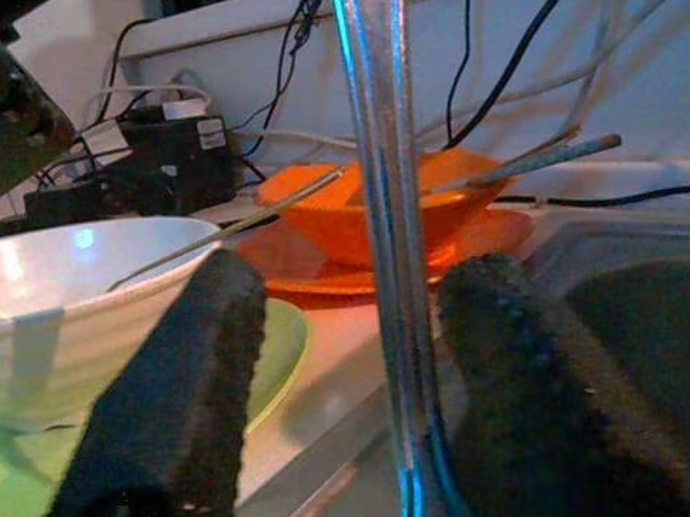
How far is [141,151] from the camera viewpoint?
64.8 cm

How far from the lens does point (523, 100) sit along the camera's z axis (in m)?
0.50

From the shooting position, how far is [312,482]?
195 mm

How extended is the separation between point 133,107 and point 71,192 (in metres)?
0.29

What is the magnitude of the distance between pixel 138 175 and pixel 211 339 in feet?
2.03

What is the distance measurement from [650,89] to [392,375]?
17.63 inches

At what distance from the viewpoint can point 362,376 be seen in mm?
262

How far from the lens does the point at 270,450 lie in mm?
214

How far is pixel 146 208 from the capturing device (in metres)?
0.62

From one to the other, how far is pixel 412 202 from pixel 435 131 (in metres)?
0.47

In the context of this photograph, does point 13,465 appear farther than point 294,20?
No

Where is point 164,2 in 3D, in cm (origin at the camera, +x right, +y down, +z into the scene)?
(-25.2, -35.8, 77.5)

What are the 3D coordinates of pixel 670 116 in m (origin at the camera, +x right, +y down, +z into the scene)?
(0.248, -0.109, 0.449)

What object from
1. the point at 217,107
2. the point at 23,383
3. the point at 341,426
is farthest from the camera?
the point at 217,107

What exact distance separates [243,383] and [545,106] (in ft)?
1.56

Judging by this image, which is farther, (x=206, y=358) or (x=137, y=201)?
(x=137, y=201)

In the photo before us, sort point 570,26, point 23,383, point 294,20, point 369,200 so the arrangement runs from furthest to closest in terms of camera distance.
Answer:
point 294,20, point 570,26, point 23,383, point 369,200

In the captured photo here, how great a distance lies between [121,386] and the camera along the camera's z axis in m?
0.07

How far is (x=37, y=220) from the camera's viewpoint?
1.645 feet

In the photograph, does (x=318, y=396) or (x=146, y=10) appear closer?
(x=318, y=396)

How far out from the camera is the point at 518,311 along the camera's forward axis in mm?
82

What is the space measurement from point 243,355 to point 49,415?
169mm

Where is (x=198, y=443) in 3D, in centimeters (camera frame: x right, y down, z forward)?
(-1.6, 2.0, 6.0)
